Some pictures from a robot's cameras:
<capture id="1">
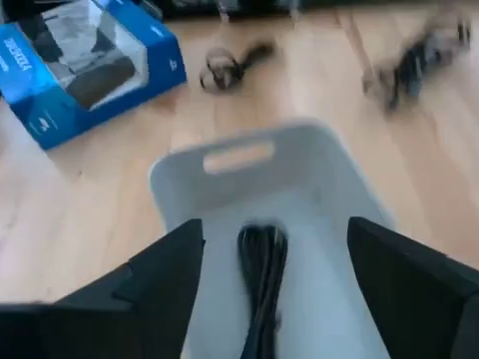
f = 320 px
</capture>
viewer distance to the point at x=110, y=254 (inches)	11.1
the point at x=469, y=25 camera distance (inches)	17.6
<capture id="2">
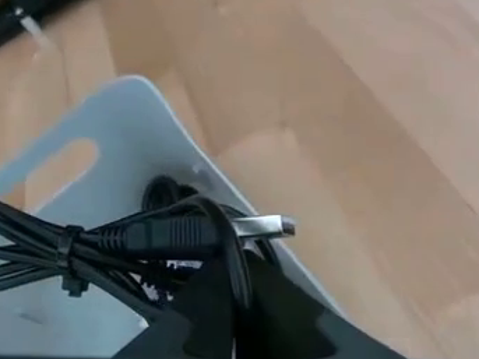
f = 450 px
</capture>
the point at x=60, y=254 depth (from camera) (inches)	4.6
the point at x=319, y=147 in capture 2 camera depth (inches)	9.9
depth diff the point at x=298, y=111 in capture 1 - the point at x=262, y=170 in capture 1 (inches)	3.7
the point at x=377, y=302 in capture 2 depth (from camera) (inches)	7.8
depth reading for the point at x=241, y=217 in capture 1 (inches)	11.5
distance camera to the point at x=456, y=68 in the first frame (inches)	15.5
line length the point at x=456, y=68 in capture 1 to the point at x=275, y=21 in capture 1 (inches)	10.3
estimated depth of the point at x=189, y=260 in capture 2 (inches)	4.3
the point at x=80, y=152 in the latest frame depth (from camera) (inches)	12.9
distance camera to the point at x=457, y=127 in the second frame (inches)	9.0
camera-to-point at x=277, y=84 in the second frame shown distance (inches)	11.3
